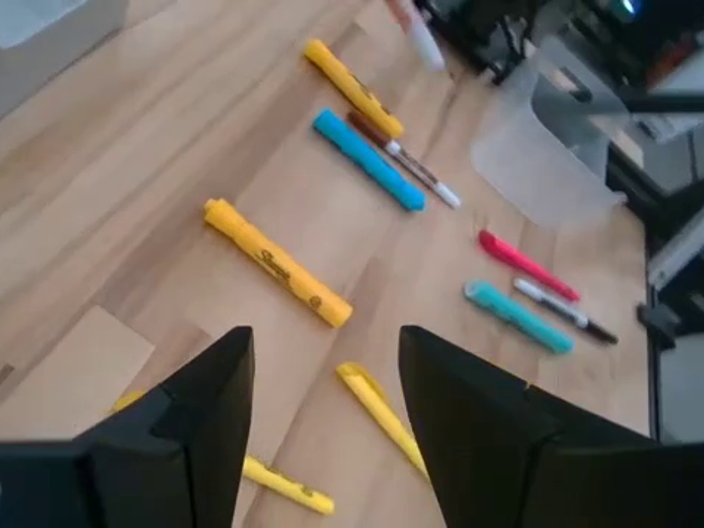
In the wrist-mounted camera's picture, how far above or below the tool's aim does the yellow highlighter near (357, 376) appear? A rough figure will do. -> down 12 cm
Is the yellow highlighter near (357, 376) sitting left or right of the fingertips? -> right
Where does the yellow marker near (222, 214) sit laterally compared with the fingertips? A rough figure will do. -> left 5 cm
How far ahead, along the approach direction, is the yellow marker near (222, 214) from the gripper fingers? A rough figure will do. -> ~21 cm
how much further does the gripper need to advance to be level with the yellow highlighter near (357, 376)
A rough figure will do. -> ~17 cm
